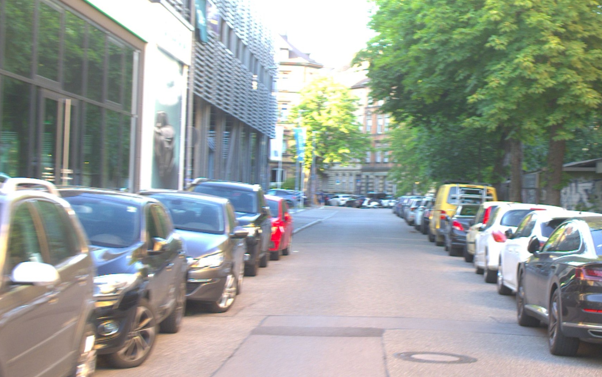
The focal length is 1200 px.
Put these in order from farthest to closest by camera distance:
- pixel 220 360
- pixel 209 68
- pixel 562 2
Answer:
pixel 209 68
pixel 562 2
pixel 220 360

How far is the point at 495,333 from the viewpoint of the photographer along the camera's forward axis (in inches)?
564

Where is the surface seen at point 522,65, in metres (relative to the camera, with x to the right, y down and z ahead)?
(5.90, -3.24, 32.05)

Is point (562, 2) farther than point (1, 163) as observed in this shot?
Yes

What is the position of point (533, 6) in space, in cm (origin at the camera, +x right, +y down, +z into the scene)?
(600, -467, 3113)

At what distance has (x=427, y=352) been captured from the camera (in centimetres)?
1192

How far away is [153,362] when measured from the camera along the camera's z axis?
10413mm

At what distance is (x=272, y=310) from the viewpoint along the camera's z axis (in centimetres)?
1628

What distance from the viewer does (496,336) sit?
13.9 m

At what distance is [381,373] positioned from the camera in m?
10.5

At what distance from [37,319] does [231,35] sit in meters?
40.6

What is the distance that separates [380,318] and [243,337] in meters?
2.87

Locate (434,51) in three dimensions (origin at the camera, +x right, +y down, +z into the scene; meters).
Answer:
(3.81, -3.84, 34.17)

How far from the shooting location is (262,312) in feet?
52.7

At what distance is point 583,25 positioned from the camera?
106ft

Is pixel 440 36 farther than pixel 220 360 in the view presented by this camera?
Yes

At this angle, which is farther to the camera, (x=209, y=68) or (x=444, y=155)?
(x=444, y=155)

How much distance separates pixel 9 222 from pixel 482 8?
28284mm

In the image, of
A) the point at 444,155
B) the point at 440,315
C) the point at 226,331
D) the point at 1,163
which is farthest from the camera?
the point at 444,155

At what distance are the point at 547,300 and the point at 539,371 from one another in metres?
2.40

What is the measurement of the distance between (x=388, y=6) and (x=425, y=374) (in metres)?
29.8

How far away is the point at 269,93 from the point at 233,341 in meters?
44.7

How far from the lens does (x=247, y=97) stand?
49431mm
